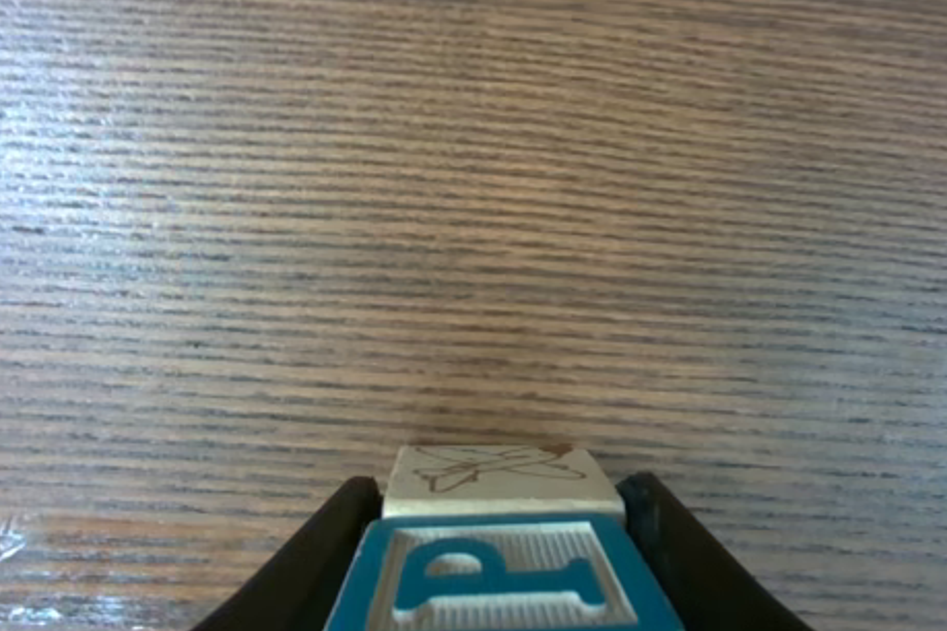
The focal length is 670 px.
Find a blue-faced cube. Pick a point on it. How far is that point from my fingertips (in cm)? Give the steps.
Where the fingertips would meet: pixel (500, 512), depth: about 9.5 cm
Blue-faced cube: pixel (461, 580), depth: about 6.5 cm
Ahead = object depth - fingertip depth = 6.5 - 9.5 = -3.0 cm
Right of the fingertips: about -0.4 cm
Down from the fingertips: about -0.4 cm
Total distance = sqrt(ahead^2 + right^2 + down^2) = sqrt((-3.0)^2 + (-0.4)^2 + (-0.4)^2) = 3.1 cm
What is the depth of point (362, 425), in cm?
11.0
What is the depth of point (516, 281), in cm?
11.2
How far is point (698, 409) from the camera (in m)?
0.114
